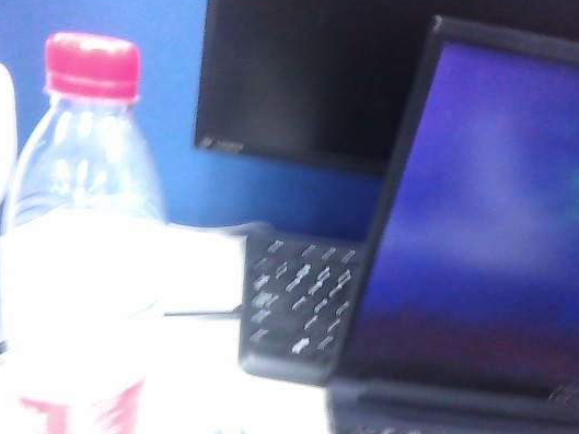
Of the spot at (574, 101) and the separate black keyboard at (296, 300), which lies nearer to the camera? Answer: spot at (574, 101)
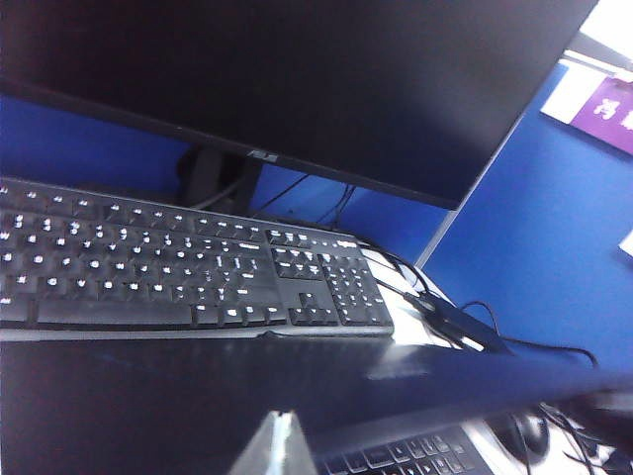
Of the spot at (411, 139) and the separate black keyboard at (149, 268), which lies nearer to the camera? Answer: separate black keyboard at (149, 268)
